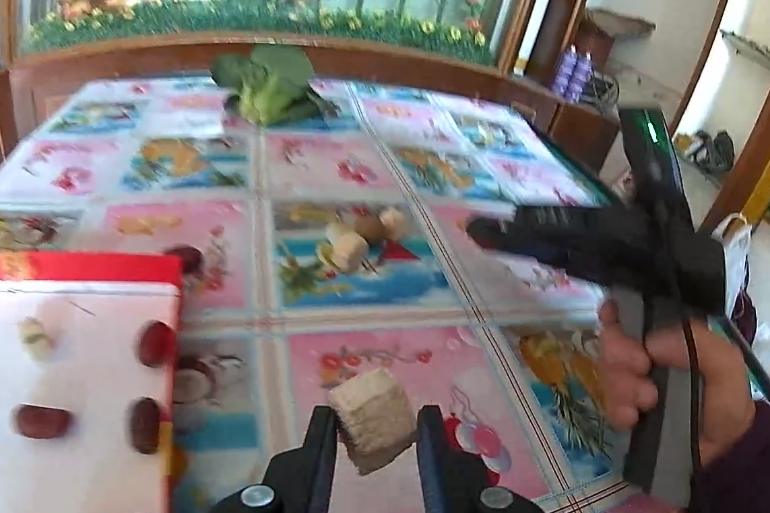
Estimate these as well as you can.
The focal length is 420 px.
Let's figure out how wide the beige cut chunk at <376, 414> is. 2.0 cm.
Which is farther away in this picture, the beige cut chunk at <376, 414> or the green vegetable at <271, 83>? The green vegetable.
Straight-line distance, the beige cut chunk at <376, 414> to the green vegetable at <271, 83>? 43.4 cm.
